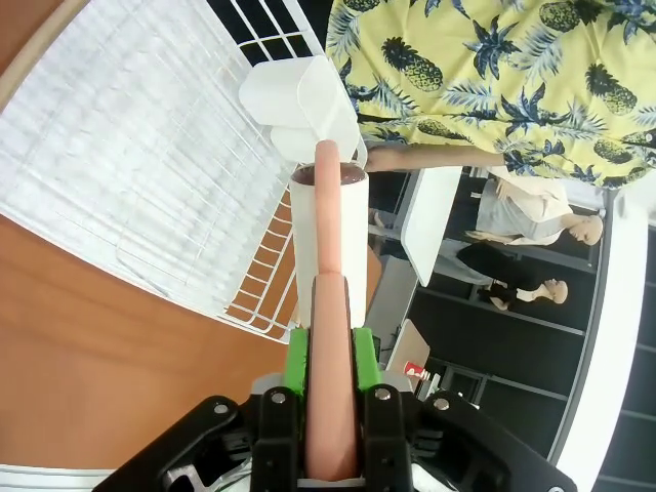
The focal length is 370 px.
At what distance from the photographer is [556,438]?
3568mm

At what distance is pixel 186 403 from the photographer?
1.679 feet

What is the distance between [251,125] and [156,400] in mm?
414

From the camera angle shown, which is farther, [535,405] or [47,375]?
[535,405]

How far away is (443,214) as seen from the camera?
1.703 metres

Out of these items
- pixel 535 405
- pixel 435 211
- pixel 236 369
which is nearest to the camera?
pixel 236 369

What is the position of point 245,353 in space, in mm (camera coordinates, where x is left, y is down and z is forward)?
(142, 176, 625)

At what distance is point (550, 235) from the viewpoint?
6.216ft

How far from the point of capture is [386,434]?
9.3 cm

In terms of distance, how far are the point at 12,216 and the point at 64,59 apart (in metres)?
0.153

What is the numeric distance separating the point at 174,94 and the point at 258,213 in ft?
0.776

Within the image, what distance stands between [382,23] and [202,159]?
37.3 cm

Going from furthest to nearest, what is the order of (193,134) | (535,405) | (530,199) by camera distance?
(535,405)
(530,199)
(193,134)

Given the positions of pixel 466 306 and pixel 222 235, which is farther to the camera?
pixel 466 306

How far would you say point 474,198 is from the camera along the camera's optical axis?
6.722ft

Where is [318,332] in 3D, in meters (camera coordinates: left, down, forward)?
(0.003, 0.030, 0.137)

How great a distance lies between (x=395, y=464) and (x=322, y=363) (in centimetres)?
4.8

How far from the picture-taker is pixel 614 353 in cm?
355.0

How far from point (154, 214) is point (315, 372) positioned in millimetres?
353

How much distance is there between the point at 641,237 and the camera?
3793 millimetres

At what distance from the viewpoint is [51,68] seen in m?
0.243

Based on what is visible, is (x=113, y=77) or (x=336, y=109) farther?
(x=336, y=109)

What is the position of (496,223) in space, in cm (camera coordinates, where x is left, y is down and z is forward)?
(-98.4, -16.5, 200.1)
